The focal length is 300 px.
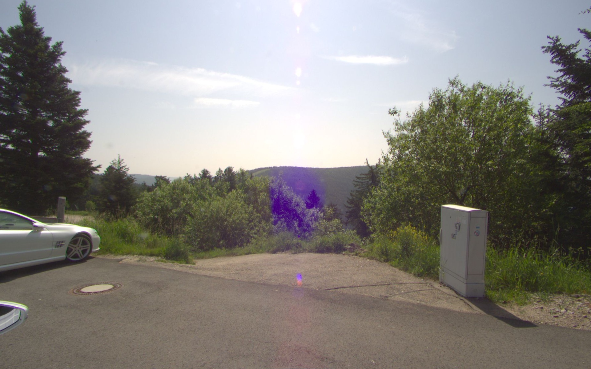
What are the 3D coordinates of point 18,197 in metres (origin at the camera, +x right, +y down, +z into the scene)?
(-15.33, 0.37, 16.67)

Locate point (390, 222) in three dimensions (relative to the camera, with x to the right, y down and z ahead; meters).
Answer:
(4.03, 1.33, 12.85)

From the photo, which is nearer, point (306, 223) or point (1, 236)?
point (1, 236)

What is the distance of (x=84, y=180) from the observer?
1768 cm

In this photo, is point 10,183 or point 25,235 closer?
point 25,235

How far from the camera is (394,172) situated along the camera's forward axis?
1016 cm

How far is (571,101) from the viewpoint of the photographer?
32.8ft

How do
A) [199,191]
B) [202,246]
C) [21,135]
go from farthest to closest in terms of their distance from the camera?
[199,191] → [21,135] → [202,246]

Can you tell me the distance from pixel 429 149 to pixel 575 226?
573 centimetres

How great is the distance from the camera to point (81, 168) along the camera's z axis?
59.1 ft

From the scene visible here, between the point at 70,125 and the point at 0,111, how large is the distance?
3502 millimetres

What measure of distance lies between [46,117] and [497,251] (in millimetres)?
21398

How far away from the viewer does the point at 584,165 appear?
28.1ft

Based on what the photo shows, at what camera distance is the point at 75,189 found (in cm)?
1739

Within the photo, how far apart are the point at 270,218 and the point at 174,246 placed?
31.8 ft

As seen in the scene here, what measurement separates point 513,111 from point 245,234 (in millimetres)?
12135

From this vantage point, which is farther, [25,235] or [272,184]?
[272,184]

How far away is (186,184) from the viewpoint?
24.3 metres

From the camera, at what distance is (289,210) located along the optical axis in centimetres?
1922

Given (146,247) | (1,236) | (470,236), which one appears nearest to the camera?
(470,236)

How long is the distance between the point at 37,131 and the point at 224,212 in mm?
10764

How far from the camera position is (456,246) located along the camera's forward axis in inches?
192

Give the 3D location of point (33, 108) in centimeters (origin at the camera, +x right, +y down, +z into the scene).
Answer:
(-1419, -428, 1636)
